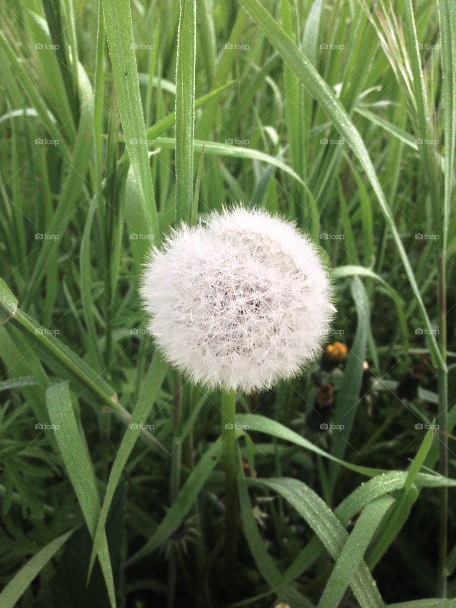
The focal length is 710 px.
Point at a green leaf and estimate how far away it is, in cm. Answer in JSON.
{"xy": [129, 441], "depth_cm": 18.2}
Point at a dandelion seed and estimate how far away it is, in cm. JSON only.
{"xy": [239, 300], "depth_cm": 17.7}
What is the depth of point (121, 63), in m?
0.18
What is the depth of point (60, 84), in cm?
22.9
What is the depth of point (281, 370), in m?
0.18
